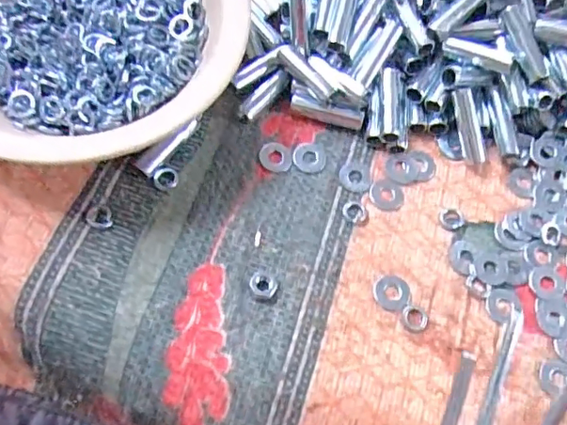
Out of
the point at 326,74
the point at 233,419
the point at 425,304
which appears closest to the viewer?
the point at 233,419

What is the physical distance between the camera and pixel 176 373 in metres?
0.25

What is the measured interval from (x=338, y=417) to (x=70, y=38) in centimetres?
23.5

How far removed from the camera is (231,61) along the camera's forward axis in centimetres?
26.6

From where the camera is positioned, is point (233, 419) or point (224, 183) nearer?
point (233, 419)

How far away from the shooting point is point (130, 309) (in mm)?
254

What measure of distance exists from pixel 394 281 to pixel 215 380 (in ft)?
0.34

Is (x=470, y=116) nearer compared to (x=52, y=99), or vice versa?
(x=52, y=99)

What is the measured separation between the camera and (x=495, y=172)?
307 millimetres

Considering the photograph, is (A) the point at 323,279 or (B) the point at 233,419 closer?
(B) the point at 233,419

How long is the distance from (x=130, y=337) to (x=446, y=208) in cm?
17.8

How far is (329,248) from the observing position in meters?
0.28

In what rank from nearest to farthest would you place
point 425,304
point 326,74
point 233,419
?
1. point 233,419
2. point 425,304
3. point 326,74

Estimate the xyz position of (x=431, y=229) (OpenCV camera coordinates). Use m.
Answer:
(0.080, 0.009, 0.290)

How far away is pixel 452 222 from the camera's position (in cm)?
29.2

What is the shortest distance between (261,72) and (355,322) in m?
0.15

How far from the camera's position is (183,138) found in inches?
11.41

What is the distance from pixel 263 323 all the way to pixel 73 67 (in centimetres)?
16.0

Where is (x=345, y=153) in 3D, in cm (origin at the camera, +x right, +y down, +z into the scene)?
(3.5, -3.3, 30.5)

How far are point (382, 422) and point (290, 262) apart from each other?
0.09m

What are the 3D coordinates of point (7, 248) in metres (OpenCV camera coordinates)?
(-0.129, 0.017, 0.254)

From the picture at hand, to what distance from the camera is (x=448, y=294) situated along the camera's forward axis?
0.903 ft

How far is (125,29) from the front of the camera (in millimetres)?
281
